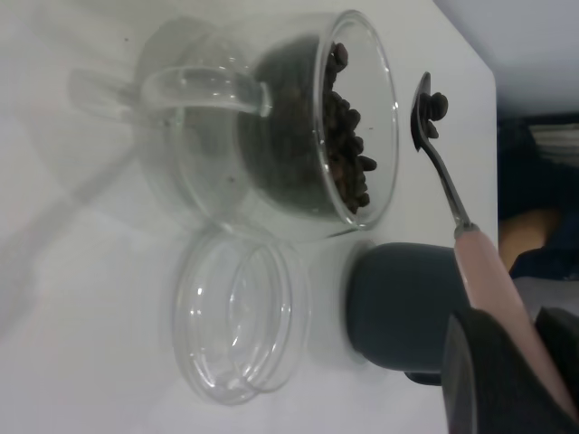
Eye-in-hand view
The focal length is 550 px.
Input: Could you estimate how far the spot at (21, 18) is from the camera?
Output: Depth: 19 cm.
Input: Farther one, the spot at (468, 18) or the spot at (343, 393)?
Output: The spot at (468, 18) is deeper.
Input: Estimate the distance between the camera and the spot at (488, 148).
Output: 84 cm from the camera.
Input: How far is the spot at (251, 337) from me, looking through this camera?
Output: That's 29 cm.
